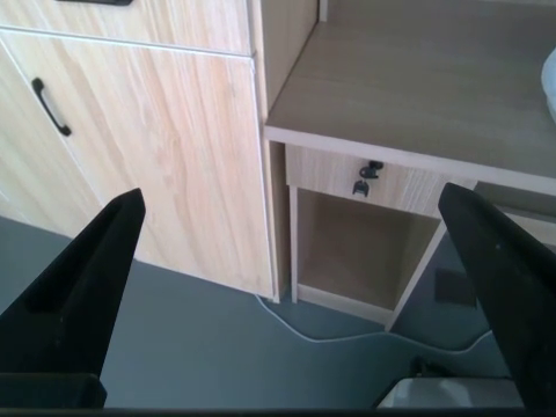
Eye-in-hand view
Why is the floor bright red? The floor isn't red; it is a dark bluish grey.
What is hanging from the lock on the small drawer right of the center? Keys
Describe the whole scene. The view looks down at pale wood-grain furniture standing on a dark grey floor. A cupboard with a dark handle is on the left, and a desk with a drawer and an open compartment is on the right. Black gripper fingers reach in from both sides, and a light-colored cable runs along the floor.
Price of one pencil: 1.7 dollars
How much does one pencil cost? One pencil costs 1.7 dollars.
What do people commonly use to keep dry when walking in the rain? An umbrella or raincoat
Depth to the light wooden cabinet located at (151, 138), please. I'd say 630 millimeters.
